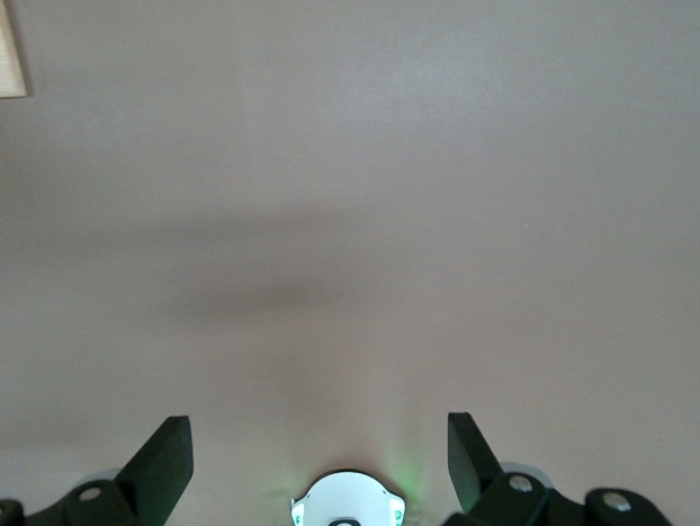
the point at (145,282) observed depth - 24 inches.
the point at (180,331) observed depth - 25 inches.
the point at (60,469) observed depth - 28 inches.
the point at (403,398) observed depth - 27 inches.
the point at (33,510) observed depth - 29 inches.
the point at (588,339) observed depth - 25 inches.
